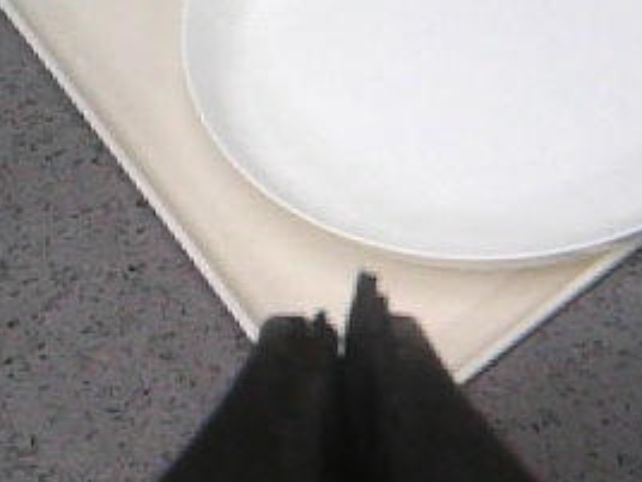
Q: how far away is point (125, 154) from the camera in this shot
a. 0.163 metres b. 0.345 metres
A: b
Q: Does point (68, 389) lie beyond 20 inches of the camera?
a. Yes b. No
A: b
